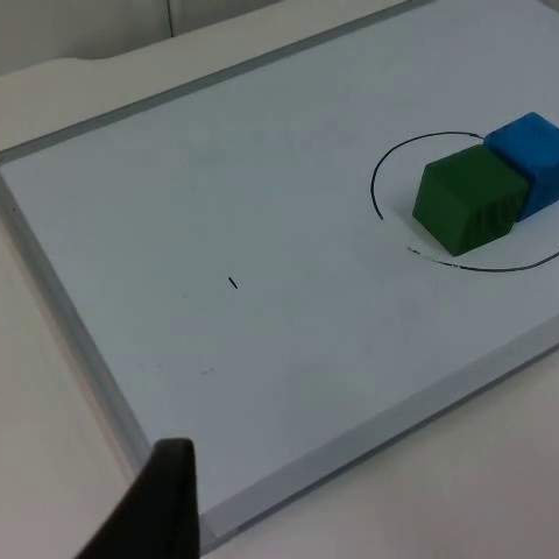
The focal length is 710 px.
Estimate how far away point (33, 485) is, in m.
0.42
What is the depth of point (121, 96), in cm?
67.4
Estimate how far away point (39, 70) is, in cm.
71.1
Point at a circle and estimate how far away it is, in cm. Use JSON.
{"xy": [397, 148], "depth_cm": 59.2}
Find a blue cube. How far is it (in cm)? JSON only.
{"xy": [545, 154], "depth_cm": 49.7}
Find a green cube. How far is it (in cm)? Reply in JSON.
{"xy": [472, 195], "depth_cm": 47.8}
